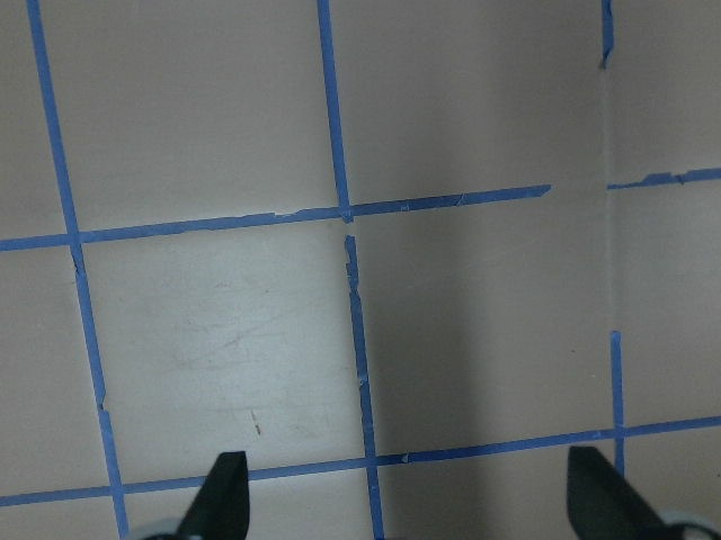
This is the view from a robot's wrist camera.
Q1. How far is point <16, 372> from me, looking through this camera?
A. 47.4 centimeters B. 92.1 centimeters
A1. A

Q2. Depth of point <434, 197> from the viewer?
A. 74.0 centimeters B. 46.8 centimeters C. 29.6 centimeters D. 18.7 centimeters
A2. B

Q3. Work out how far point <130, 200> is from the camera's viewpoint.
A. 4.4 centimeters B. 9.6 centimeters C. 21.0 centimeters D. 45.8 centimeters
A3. D

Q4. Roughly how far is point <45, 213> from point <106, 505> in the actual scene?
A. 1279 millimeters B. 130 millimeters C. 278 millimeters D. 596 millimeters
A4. C

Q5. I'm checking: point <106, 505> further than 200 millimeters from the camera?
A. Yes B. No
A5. A

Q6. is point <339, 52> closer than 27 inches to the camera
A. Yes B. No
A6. A

